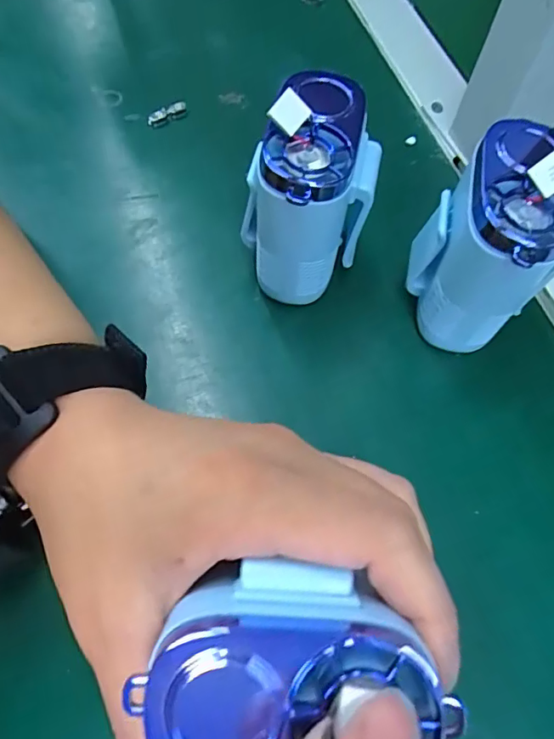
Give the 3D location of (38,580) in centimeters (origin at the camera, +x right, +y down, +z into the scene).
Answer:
(-9.0, 7.9, 19.2)

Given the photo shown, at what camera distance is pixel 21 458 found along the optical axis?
6.30 inches

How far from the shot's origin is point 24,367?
0.542 ft

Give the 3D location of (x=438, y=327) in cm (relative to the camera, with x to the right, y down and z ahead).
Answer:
(7.5, -1.9, 23.5)

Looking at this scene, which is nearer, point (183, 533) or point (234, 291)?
point (183, 533)

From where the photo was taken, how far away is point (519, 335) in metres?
0.248

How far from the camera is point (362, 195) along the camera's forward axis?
0.208 m

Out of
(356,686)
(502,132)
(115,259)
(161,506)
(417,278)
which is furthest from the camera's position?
(115,259)

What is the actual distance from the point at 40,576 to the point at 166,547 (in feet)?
0.298

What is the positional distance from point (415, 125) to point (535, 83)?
81 millimetres

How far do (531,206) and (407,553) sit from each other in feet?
0.449

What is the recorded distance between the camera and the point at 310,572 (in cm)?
12.7

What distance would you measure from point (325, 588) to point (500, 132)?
0.599 ft

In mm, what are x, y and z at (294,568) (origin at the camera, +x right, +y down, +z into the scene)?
(4, 50, 128)

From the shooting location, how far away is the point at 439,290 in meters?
0.222

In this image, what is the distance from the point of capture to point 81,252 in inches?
10.50

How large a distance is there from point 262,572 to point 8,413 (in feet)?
0.308

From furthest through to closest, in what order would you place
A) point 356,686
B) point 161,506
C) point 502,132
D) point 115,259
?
1. point 115,259
2. point 502,132
3. point 161,506
4. point 356,686

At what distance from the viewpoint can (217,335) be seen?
9.89 inches

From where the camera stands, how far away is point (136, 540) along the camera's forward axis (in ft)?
0.441

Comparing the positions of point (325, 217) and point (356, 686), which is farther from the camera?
point (325, 217)

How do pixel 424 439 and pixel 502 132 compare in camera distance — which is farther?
pixel 424 439

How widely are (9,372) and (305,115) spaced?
5.53 inches
